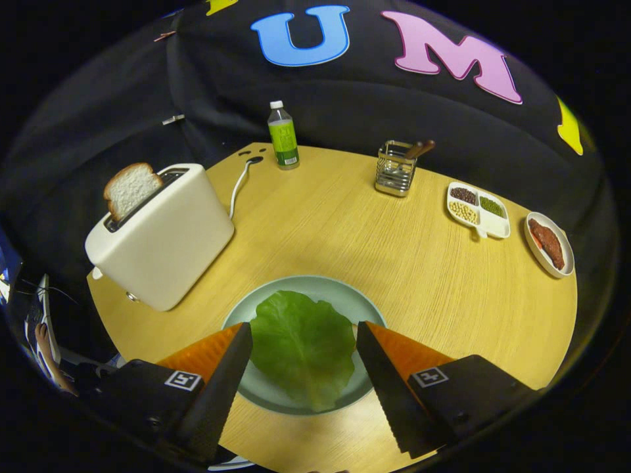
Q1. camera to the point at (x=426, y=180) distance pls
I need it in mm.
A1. Approx. 468 mm

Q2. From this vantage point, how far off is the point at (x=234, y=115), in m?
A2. Approx. 0.709 m

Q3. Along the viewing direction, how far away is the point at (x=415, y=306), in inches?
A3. Approx. 10.1 in

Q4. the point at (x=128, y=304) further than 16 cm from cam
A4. Yes

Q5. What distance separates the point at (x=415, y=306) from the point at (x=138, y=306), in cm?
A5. Approx. 46.9 cm

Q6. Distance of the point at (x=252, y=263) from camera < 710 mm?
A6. Yes

